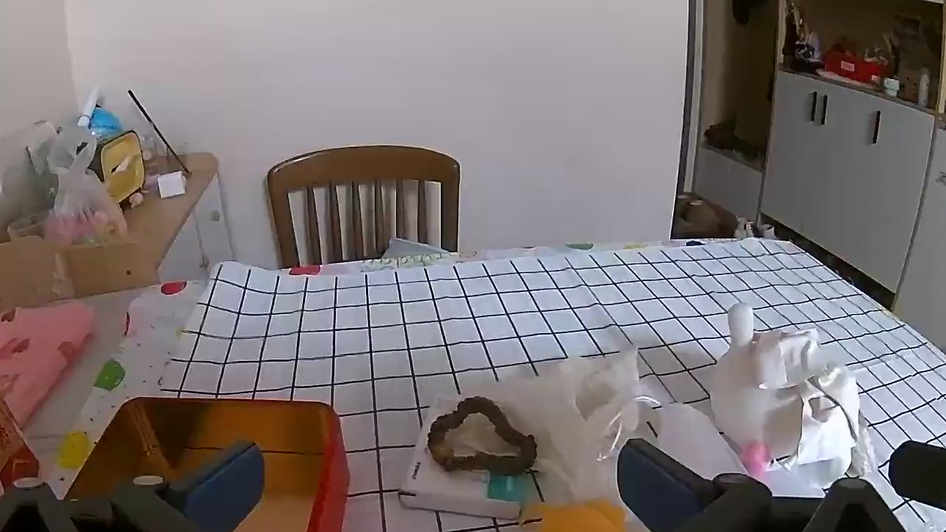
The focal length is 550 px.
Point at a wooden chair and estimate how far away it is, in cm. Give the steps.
Position in the image: (364, 202)
Edges: (269, 213), (459, 194)
Span in the image = √((459 - 269)² + (213 - 194)²) = 191 px
True span ≈ 46.6 cm
Depth = focal length · true span / span in the image = 550 · 46.6 / 191 = 134.2 cm
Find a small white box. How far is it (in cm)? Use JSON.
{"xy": [447, 497], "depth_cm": 37.4}
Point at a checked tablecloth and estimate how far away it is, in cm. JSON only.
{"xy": [447, 324], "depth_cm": 61.5}
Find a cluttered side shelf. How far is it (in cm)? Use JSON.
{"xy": [80, 207], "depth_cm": 73.4}
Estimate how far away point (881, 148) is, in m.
1.739
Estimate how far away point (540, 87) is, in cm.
134.5
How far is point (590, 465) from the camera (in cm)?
37.4
